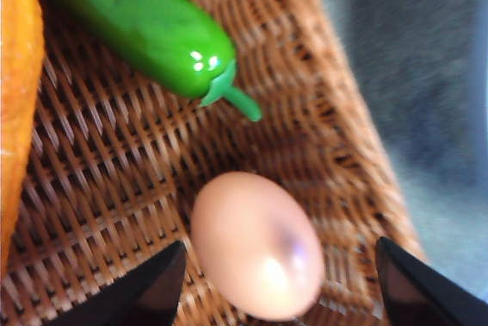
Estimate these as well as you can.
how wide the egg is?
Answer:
2.4 inches
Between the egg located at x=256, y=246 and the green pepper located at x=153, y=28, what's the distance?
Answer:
3.3 inches
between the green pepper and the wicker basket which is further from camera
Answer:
The wicker basket
